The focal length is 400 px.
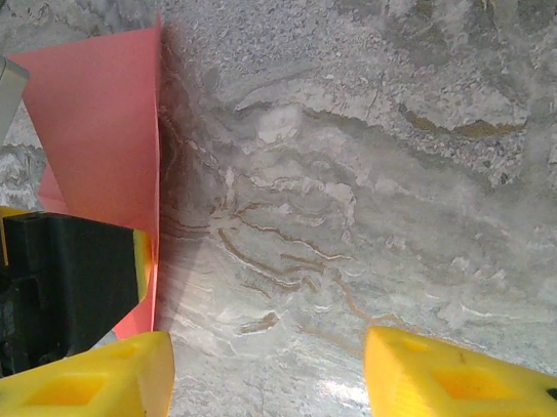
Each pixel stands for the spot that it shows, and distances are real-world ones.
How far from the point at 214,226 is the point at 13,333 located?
96mm

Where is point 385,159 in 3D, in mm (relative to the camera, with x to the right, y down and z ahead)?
(40, -18, 150)

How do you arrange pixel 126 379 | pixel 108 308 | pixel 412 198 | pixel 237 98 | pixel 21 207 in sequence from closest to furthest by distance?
pixel 126 379 < pixel 412 198 < pixel 108 308 < pixel 237 98 < pixel 21 207

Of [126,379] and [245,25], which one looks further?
[245,25]

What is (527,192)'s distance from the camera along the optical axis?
12.4 cm

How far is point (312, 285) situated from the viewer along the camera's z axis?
0.560 feet

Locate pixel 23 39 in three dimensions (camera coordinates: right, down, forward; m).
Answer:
(-0.225, -0.149, 0.338)

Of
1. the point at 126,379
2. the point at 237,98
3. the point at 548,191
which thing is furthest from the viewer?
the point at 237,98

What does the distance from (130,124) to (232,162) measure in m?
0.084

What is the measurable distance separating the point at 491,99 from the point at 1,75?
0.176m

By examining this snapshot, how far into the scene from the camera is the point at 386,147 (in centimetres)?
14.9

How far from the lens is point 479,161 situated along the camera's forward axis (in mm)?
131

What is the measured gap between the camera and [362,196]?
0.511 ft

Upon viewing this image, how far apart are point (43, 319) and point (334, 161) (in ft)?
0.430

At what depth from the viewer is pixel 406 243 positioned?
0.480ft

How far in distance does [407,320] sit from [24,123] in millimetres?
352

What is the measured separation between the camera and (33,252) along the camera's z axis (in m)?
0.149

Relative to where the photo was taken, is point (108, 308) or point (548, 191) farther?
point (108, 308)

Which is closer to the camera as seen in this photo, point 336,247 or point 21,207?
point 336,247

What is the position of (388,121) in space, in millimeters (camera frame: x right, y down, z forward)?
(41, -32, 149)

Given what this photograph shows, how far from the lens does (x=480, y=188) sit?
13.1cm

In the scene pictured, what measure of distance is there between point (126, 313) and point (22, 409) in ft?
0.414

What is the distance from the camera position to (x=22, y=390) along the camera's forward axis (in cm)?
6.5
